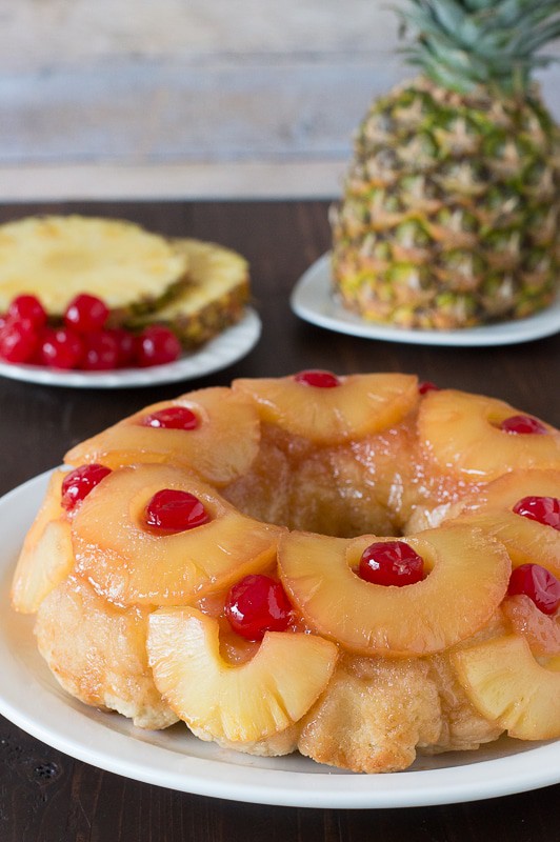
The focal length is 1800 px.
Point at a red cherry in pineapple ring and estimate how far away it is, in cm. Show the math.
Pixel: (257, 606)
Opposite edges: (225, 605), (291, 608)
Span in pixels = sqrt((291 - 225)^2 + (608 - 605)^2) = 66 px
Actual span ≈ 2.2 cm
Distance = focal length * actual span / span in pixels = 1800 * 2.2 / 66 = 60.0 cm
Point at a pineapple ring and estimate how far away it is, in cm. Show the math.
Pixel: (396, 607)
Opposite edges: (286, 590), (505, 590)
Span in pixels = 505 - 286 = 219 px
Actual span ≈ 7.4 cm
Distance = focal length * actual span / span in pixels = 1800 * 7.4 / 219 = 60.8 cm
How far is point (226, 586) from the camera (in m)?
0.621
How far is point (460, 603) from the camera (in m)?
0.611
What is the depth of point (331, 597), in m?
0.608
